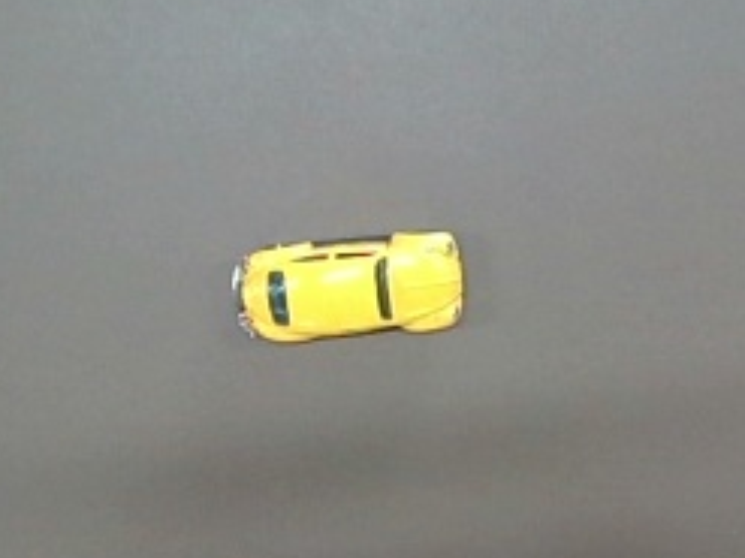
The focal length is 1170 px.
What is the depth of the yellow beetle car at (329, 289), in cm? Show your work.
True size ≈ 10.8 cm
Endpoints: (237, 297), (462, 278)
Size in pixels = √((462 − 237)² + (297 − 278)²) = 226 px
Distance from the camera = focal length × true size ÷ size in pixels = 1170 × 10.8 ÷ 226 = 55.9 cm
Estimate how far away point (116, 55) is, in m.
0.550
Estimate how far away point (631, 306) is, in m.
0.586
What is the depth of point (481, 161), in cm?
56.8
